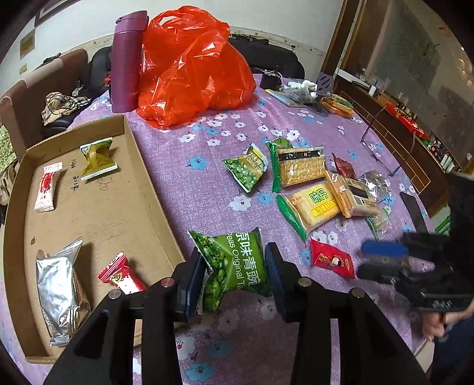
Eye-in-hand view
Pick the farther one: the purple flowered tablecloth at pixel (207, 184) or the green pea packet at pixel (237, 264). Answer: the purple flowered tablecloth
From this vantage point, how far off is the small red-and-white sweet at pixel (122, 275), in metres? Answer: about 0.117 metres
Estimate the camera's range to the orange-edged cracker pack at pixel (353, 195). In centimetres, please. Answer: about 20.1 centimetres
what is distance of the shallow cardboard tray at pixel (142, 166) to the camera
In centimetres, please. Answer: about 17.5 centimetres
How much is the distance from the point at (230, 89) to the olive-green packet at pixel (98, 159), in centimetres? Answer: about 26.8 centimetres
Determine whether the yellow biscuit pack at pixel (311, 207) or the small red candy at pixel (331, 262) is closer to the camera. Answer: the small red candy
